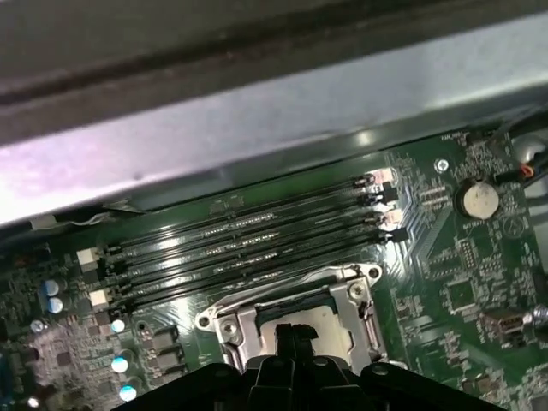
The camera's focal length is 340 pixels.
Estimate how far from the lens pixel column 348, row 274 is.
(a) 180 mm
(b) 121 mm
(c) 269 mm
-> (a)
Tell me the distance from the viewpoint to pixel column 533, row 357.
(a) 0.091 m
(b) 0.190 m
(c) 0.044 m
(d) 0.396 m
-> (b)
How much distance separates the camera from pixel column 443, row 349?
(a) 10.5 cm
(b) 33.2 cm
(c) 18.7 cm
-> (c)
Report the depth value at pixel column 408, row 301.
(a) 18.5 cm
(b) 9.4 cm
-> (a)
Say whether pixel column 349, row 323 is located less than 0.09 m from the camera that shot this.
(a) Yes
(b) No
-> (b)
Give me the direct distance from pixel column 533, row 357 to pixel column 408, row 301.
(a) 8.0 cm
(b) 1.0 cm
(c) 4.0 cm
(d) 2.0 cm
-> (a)
